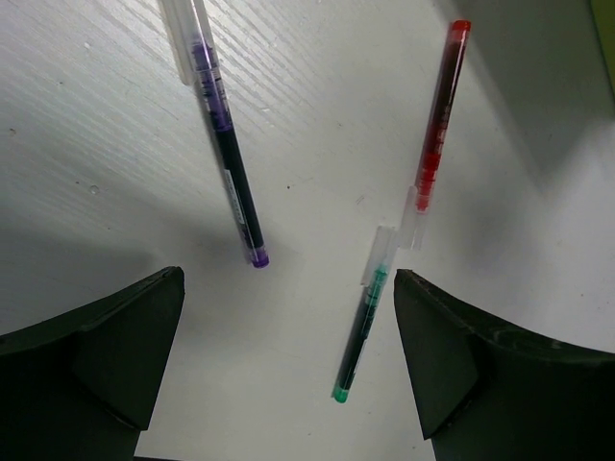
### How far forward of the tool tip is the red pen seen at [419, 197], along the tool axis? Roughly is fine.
10 cm

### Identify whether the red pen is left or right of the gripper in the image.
Right

